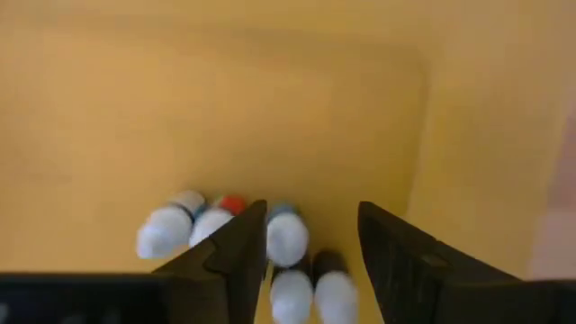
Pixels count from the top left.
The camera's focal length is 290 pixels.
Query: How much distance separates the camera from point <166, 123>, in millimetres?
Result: 146 mm
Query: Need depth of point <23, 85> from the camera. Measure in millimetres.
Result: 147 mm
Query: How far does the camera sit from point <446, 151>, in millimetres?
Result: 141 mm
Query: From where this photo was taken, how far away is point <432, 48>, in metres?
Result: 0.134 m
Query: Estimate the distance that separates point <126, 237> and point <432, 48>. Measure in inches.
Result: 7.2 in
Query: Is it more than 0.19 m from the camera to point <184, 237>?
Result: no
